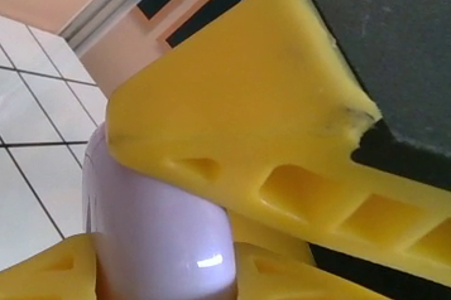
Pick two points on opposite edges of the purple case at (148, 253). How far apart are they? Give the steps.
Real size ≈ 2.0 cm
Edges: (99, 262), (232, 240)
Apparent size = √((232 - 99)² + (262 - 240)²) = 135 px
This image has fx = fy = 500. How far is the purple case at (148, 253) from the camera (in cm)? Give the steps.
Depth = focal length × real size / apparent size = 500 × 2.0 / 135 = 7.4 cm
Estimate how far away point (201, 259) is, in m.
0.07
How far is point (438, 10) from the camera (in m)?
0.08
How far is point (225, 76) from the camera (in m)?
0.07
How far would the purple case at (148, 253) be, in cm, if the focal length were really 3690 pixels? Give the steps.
Depth = focal length × real size / apparent size = 3690 × 2.0 / 135 = 54.7 cm
